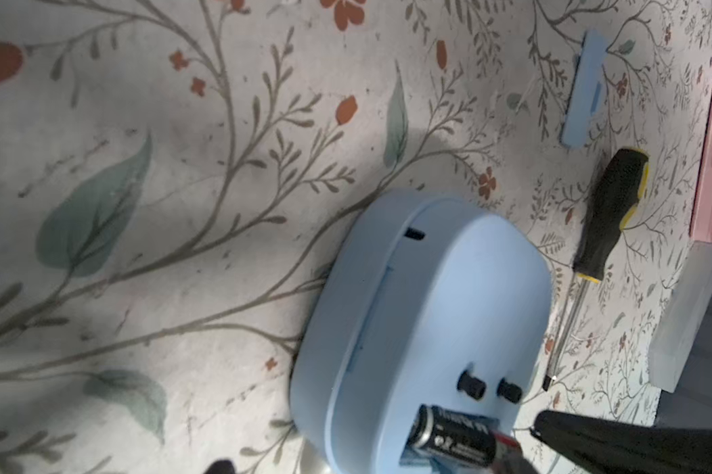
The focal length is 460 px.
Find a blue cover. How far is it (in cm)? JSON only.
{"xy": [434, 307], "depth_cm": 12.0}
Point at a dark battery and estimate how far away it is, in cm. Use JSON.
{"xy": [447, 434], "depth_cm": 13.4}
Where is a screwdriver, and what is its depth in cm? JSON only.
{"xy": [618, 192], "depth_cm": 27.3}
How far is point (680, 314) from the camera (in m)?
0.509
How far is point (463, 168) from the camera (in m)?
0.184
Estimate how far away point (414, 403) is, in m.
0.122
